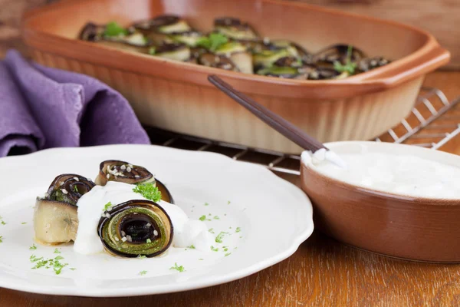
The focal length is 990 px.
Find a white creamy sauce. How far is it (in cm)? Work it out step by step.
Location: (123, 195)
Opposite edges: (78, 212), (208, 232)
Span in pixels = √((208 − 78)² + (232 − 212)²) = 132 px
Real span ≈ 7.9 cm
Depth = focal length × real span / span in pixels = 990 × 7.9 / 132 = 59.2 cm
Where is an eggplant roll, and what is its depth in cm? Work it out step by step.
Location: (129, 176)
Opposite edges: (99, 166), (172, 196)
Span in pixels = √((172 − 99)² + (196 − 166)²) = 79 px
Real span ≈ 4.9 cm
Depth = focal length × real span / span in pixels = 990 × 4.9 / 79 = 61.4 cm
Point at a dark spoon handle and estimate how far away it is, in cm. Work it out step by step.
Location: (267, 116)
Opposite edges: (208, 77), (326, 148)
Span in pixels = √((326 − 208)² + (148 − 77)²) = 138 px
Real span ≈ 9.2 cm
Depth = focal length × real span / span in pixels = 990 × 9.2 / 138 = 66.0 cm
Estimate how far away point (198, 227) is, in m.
0.596
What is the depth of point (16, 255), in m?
0.584
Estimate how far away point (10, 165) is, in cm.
68.7
